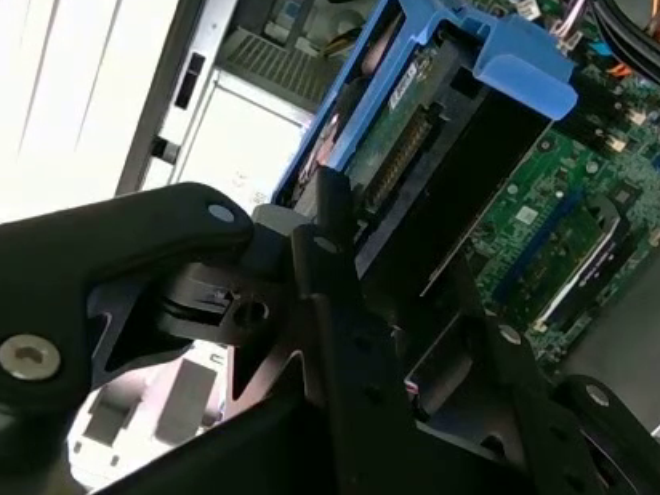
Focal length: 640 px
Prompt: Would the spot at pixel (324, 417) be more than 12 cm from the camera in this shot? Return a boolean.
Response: False

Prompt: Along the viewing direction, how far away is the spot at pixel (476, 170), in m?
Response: 0.130 m

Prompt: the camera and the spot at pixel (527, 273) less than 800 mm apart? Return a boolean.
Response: True

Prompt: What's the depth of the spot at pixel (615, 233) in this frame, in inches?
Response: 15.8 in

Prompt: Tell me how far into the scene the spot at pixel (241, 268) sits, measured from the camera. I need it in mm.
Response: 110 mm

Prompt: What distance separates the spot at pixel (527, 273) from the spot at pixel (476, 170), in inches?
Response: 14.1 in

